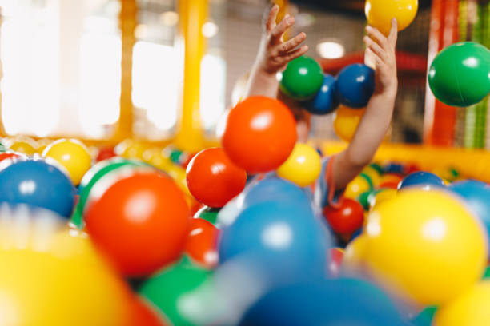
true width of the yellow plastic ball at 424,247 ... 0.07 metres
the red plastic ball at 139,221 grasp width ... 0.06 metres
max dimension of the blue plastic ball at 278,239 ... 0.07 metres
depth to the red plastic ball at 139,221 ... 0.41 metres
